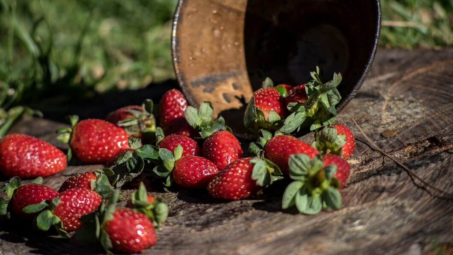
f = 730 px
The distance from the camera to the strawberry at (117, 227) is 36.6 centimeters.
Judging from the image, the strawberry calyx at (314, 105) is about 4.5 centimeters long.
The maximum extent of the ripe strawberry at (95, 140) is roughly 4.6 centimeters.
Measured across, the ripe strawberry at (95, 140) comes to 2.8 centimeters.
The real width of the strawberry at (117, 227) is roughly 3.0 centimeters.
